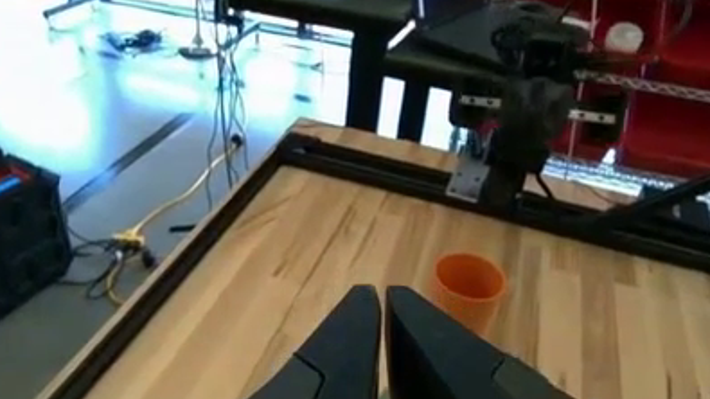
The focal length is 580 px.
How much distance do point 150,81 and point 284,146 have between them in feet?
7.803

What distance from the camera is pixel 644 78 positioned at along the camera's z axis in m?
2.158

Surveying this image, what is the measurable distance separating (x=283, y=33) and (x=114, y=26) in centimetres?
107.8

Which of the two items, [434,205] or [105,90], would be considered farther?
[105,90]

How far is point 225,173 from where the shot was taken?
2458 millimetres

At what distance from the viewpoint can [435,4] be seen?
127.0 cm

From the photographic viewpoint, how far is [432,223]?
908mm

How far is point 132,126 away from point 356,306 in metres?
2.837

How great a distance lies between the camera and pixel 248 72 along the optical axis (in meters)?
3.330

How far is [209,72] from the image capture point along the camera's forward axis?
3.286 m

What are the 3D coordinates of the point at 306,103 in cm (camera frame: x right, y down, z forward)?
(-26.3, -50.8, 309.0)

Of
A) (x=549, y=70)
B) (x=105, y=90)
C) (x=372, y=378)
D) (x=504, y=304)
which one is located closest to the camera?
(x=372, y=378)

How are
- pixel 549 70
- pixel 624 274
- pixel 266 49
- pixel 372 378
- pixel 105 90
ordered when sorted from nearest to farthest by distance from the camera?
pixel 372 378, pixel 549 70, pixel 624 274, pixel 105 90, pixel 266 49

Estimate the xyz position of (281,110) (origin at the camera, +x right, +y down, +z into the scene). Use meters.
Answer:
(-0.383, -0.454, 2.982)

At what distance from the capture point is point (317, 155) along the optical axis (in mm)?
1020

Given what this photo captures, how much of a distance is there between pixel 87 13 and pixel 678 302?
3.953 metres

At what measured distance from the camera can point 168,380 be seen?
0.608 meters

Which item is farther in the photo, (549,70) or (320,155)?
(320,155)

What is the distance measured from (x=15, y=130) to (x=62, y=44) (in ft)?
3.597

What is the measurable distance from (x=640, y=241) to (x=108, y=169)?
2.083 metres

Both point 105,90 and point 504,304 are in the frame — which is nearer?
point 504,304

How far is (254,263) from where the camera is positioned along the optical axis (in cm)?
78.2

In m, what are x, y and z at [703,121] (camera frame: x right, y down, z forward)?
(1.282, -0.287, 2.213)
